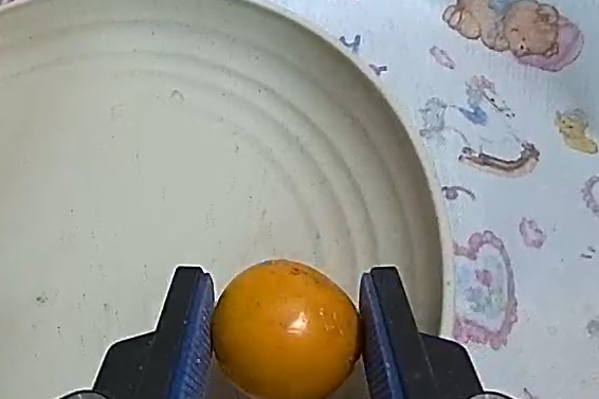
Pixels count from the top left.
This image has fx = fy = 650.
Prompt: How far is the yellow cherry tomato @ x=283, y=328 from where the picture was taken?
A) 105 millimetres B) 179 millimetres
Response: A) 105 millimetres

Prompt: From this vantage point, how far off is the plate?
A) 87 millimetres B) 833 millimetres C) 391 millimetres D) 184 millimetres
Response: D) 184 millimetres

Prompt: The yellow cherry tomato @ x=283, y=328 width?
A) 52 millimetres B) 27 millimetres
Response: B) 27 millimetres

